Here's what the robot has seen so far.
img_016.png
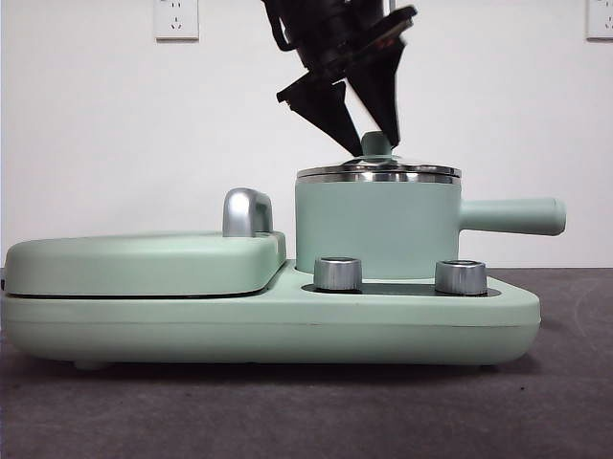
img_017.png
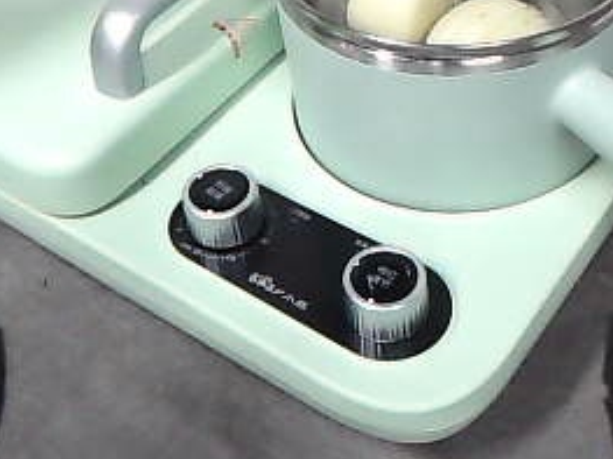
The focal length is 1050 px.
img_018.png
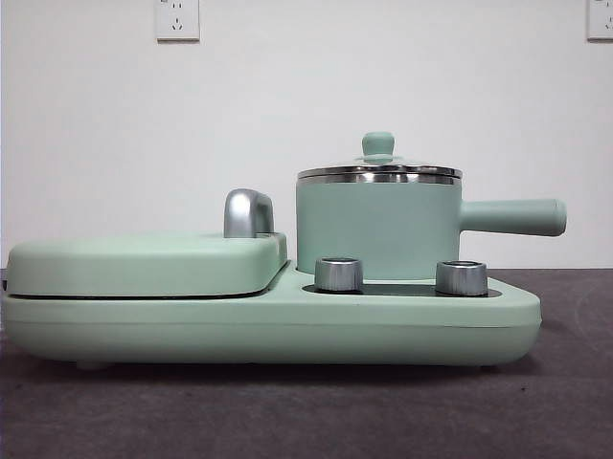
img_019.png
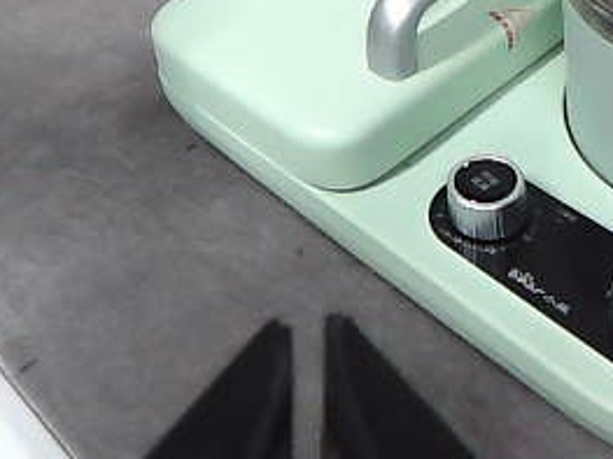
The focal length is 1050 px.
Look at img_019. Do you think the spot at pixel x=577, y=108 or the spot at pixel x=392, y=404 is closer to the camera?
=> spot at pixel x=392, y=404
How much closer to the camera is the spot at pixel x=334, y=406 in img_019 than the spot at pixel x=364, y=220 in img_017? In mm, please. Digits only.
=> 354
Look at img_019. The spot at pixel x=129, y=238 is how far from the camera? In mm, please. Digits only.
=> 565
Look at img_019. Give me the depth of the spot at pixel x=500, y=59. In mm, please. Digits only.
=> 498
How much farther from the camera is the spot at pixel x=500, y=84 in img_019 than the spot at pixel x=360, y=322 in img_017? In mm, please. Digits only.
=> 90
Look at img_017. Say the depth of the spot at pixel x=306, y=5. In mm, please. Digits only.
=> 412
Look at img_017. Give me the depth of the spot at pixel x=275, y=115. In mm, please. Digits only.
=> 507
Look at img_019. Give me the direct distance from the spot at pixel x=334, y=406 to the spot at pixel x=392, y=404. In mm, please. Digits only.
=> 7
